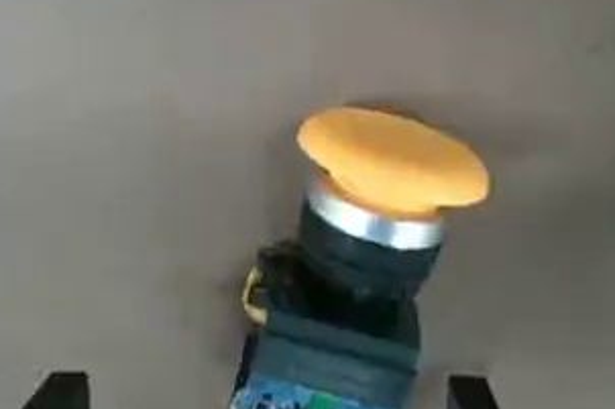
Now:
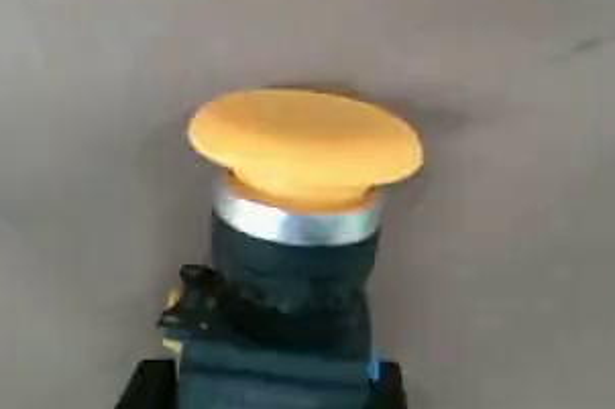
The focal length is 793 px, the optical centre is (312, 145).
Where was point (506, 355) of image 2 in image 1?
[530, 318]
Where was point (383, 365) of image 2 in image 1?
on the gripper
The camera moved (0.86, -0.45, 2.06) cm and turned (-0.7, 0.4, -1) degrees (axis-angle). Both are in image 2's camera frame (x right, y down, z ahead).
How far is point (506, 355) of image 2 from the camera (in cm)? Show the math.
In image 1: (530, 318)
Lens distortion: small
Without the rotation = (530, 318) rotated by (0.7, -0.4, 1) degrees = (521, 311)
Shift in y = 311 - 355 = -44 px
Pixels from centre = 311 - 145 = 166 px
Depth = (focal length × move down - pixels from centre × move ahead) / shift = (793 × (-0.45) - 166 × 2.06) / (-44) = (-356.85 - 341.96) / (-44) = -698.81 / (-44) = 15.9 cm
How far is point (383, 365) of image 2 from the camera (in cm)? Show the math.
In image 1: it moves with the camera, so can't triangulate
Depth by eye ≈ 14.2 cm
